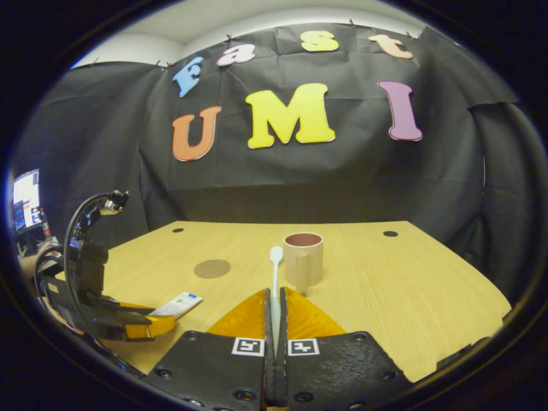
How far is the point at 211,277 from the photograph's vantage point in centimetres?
36.8

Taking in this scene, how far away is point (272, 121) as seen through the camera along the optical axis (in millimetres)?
684

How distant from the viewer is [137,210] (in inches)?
31.42

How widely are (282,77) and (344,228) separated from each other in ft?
2.591

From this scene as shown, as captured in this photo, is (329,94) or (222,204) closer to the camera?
(329,94)

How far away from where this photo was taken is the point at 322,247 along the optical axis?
12.63 inches

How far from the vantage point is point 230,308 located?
0.264m

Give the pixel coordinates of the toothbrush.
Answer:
[275, 279]

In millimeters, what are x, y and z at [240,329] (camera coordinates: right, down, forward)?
(-20, 80, 80)

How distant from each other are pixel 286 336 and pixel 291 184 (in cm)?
65.7

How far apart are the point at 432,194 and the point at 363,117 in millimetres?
455

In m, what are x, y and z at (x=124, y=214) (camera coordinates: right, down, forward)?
(-0.783, 0.044, 0.713)

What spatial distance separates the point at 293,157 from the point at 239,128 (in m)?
0.285

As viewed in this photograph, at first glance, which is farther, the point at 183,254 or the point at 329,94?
the point at 329,94

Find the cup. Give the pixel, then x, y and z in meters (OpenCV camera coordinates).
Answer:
(303, 261), at (0.048, 0.104, 0.284)

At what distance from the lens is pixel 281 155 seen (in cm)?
69.8

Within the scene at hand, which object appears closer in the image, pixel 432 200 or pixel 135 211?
pixel 432 200

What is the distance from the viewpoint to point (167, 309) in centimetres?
22.9

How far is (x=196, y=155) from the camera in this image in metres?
0.787
